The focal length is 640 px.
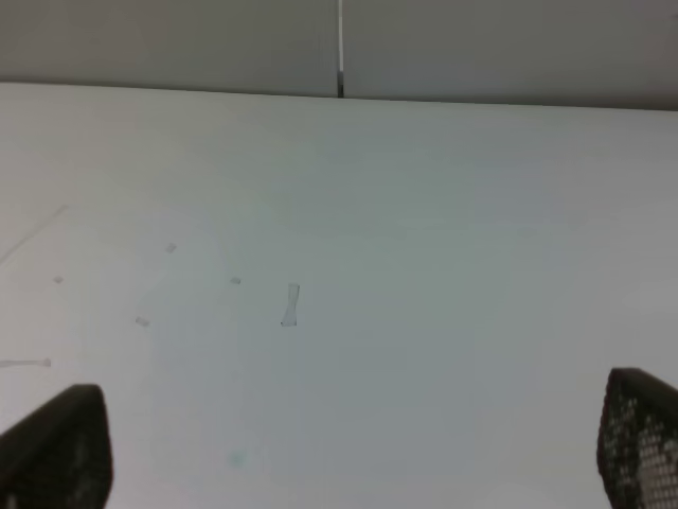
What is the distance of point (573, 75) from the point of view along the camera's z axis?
27.33 inches

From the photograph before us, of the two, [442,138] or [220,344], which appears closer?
[220,344]

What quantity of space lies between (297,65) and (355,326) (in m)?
0.362

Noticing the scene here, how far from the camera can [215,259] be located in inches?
20.31

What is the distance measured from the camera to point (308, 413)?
0.420 m

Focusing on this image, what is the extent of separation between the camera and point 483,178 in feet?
1.974

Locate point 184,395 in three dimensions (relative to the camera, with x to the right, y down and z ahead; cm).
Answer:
(-10.3, 9.0, 42.8)

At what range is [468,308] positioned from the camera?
0.484 metres

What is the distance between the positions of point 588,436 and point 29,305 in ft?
1.308

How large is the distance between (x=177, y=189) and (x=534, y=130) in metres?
0.361

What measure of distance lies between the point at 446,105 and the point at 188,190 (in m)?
0.300

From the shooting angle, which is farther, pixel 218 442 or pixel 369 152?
pixel 369 152

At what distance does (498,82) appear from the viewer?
70.6 centimetres

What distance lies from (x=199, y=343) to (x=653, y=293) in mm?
342

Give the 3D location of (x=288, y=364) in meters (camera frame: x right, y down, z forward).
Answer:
(-0.036, 0.073, 0.447)

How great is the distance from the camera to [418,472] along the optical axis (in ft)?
1.288

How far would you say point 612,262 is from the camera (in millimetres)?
521

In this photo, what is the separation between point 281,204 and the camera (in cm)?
57.1

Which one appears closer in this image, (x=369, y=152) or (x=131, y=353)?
(x=131, y=353)

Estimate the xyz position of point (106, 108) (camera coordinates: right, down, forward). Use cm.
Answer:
(-25.0, -16.0, 69.4)

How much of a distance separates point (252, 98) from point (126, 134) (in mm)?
140
